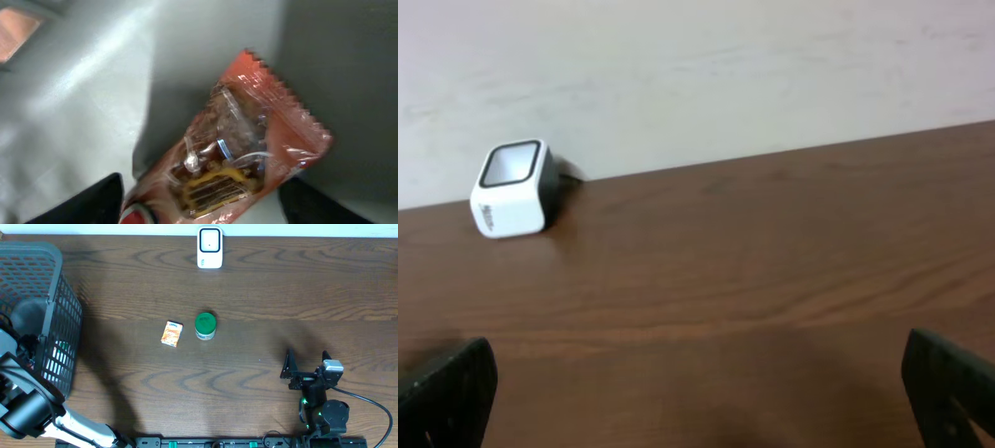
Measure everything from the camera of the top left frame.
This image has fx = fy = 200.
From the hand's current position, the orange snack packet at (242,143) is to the right.
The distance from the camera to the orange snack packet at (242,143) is 8.2 centimeters.
